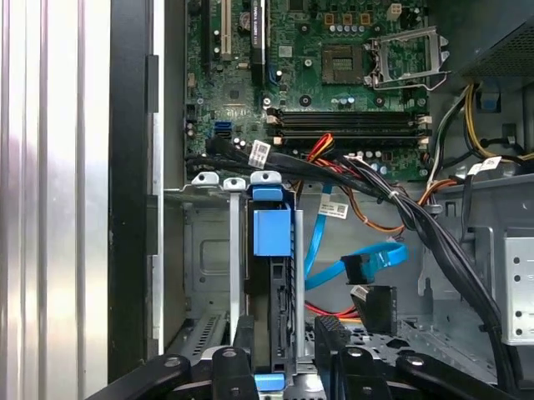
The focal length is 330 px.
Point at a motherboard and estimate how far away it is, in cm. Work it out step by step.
Pixel: (282, 74)
Opposite edges: (187, 86), (426, 90)
Span in pixels = √((426 − 187)² + (90 − 86)²) = 239 px
Real span ≈ 24.2 cm
Depth = focal length × real span / span in pixels = 330 × 24.2 / 239 = 33.4 cm
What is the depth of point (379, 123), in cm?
32.7
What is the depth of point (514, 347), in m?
0.203
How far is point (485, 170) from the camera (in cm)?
25.2
